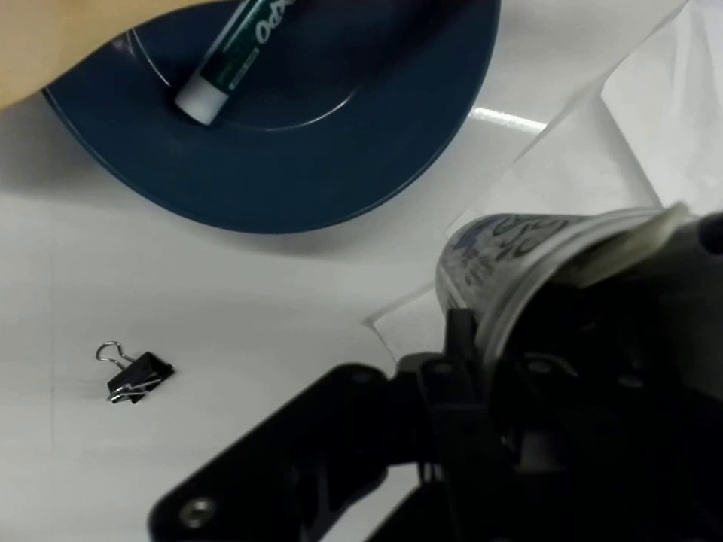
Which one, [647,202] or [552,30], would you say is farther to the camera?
[647,202]

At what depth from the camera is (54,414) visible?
0.339m

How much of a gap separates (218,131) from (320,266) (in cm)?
9.8

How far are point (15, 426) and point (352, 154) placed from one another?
262 millimetres

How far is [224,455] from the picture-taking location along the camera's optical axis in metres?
0.097

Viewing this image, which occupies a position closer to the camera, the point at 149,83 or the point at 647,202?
the point at 149,83

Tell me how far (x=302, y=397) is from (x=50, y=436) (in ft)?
0.998

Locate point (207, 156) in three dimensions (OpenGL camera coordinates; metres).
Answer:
(-0.072, 0.054, -0.261)

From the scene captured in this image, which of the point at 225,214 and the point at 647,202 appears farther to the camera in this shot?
the point at 647,202

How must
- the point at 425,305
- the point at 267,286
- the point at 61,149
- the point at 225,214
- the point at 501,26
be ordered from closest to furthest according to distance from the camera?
1. the point at 225,214
2. the point at 61,149
3. the point at 501,26
4. the point at 267,286
5. the point at 425,305

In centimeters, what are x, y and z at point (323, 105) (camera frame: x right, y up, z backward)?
(-2.0, 8.5, -28.6)

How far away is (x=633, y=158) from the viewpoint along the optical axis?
1.138 feet

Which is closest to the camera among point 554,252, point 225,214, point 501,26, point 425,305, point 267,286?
point 554,252

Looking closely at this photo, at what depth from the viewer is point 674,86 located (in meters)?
0.333

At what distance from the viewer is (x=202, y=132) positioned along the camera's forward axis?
0.881 ft

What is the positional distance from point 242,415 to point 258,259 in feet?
0.388

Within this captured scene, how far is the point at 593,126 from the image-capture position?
0.330 metres

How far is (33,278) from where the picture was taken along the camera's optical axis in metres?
0.295

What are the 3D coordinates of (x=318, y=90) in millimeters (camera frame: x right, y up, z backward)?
(-22, 92, -282)

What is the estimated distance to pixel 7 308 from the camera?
0.300m

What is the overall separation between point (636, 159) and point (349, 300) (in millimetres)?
203

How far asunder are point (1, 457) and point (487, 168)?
1.136ft

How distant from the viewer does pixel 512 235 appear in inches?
7.00
